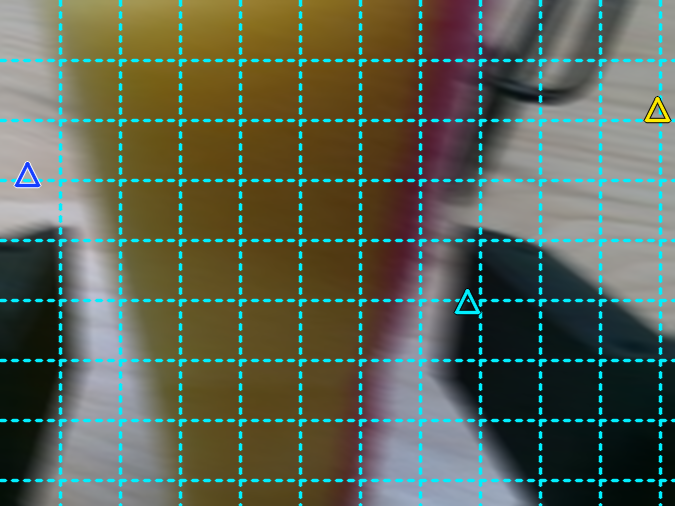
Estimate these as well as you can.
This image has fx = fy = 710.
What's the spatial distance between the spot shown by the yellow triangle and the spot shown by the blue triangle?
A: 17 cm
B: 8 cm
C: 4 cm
A: 17 cm
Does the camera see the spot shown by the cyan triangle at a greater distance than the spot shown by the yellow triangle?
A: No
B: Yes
A: No
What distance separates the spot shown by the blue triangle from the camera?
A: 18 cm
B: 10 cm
A: 18 cm
